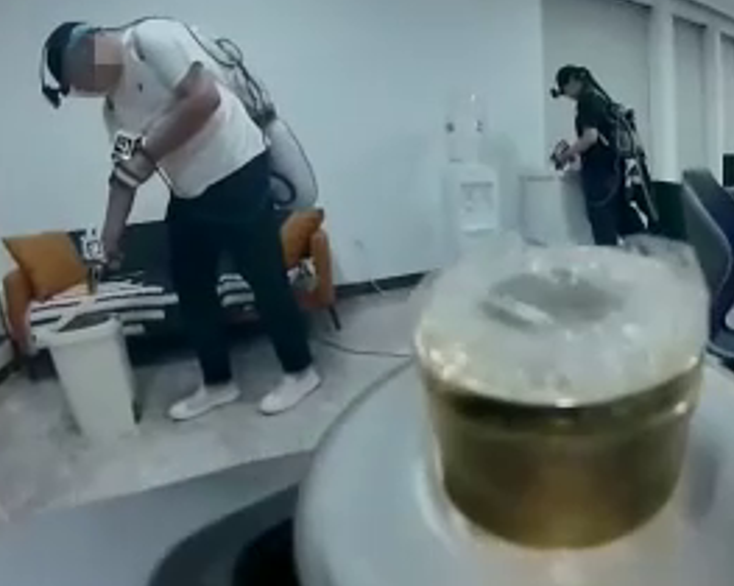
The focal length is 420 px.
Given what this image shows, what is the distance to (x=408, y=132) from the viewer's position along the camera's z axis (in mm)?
2952

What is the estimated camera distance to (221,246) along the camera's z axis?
163.0 cm

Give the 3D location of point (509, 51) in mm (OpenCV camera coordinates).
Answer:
(998, -1944, 2920)

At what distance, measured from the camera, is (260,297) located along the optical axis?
1.692 meters

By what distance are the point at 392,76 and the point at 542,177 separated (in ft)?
4.406

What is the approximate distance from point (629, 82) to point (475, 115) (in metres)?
2.180

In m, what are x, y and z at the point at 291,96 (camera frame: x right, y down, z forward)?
(-0.558, -1.254, 2.763)

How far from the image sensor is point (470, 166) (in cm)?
256.0

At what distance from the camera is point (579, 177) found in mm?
2755

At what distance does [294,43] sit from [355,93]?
1.731 ft

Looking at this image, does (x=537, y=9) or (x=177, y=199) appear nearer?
(x=177, y=199)

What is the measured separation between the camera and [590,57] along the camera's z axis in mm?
3101

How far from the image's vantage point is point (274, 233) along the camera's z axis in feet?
5.399

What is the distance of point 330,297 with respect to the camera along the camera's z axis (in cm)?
240.9

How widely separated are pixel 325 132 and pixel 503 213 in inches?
58.63

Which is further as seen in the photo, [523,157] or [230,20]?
[523,157]

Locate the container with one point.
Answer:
(559,425)

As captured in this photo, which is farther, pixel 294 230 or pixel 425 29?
pixel 425 29
